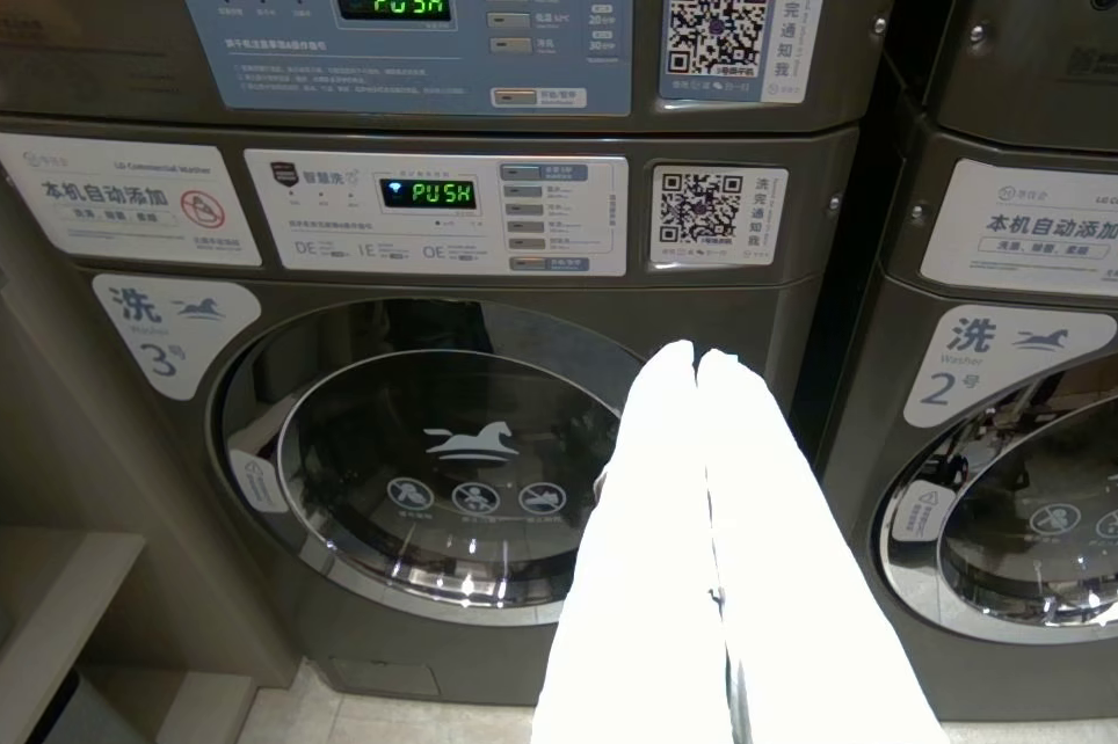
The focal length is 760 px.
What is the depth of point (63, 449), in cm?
83.6
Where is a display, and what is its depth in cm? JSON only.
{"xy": [406, 192], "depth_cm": 56.9}
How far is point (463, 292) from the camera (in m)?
0.635
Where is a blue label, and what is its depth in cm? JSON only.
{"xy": [318, 56], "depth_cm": 49.7}
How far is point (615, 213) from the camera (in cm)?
58.3
